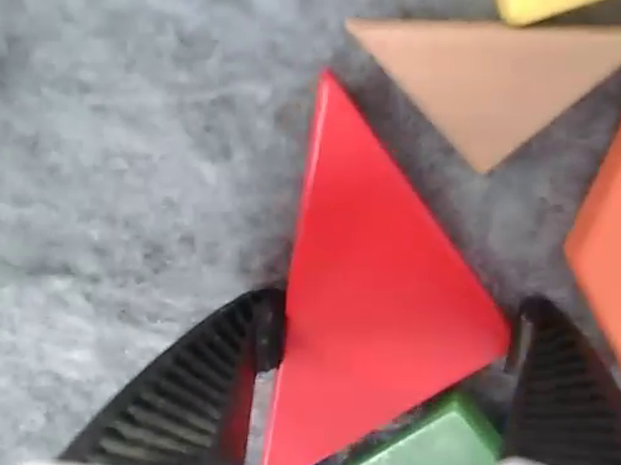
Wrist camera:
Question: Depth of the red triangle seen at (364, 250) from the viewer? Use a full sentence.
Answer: The red triangle seen at (364, 250) lies at roughly 4.1in from the camera.

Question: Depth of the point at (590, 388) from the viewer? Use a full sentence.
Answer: The point at (590, 388) lies at roughly 3.5in from the camera.

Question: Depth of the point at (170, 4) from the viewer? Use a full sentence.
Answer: The point at (170, 4) lies at roughly 3.6in from the camera.

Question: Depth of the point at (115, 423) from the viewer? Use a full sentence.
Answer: The point at (115, 423) lies at roughly 3.3in from the camera.

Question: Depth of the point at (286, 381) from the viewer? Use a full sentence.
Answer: The point at (286, 381) lies at roughly 4.7in from the camera.

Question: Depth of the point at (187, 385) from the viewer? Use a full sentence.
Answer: The point at (187, 385) lies at roughly 3.7in from the camera.

